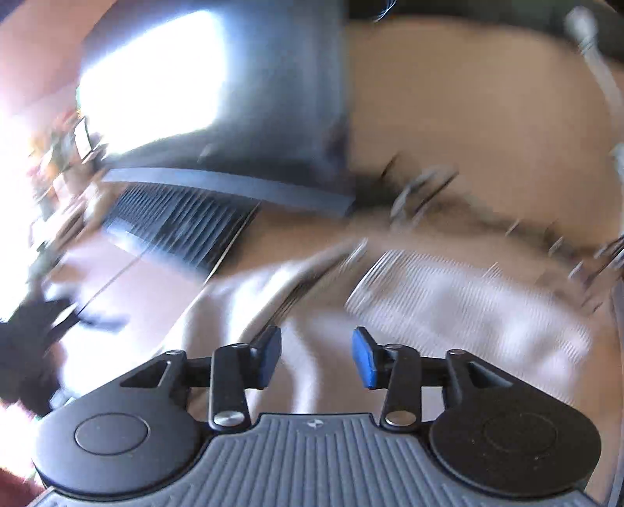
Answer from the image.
Query: How much distance separates the camera from the spot at (527, 98) (mm)? Just the number.
Result: 249
Query: Quick one: depth of the spot located at (448, 312) (mm)? Just the number.
Result: 265
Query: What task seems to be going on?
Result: The gripper seems to be handling a piece of light-coloured fabric on a desk.
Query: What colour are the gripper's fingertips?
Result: Blue
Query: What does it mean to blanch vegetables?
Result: Boil briefly, then cool quickly
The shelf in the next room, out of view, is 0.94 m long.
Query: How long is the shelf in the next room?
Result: The shelf in the next room is 0.94 m long.
Query: How far back from the lens is the spot at (331, 393) (mm)? Just the number.
Result: 233
Query: Which is the closer of the two, the spot at (96, 136) or the spot at (162, 479)?
Result: spot at (162, 479)
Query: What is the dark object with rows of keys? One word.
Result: Keyboard
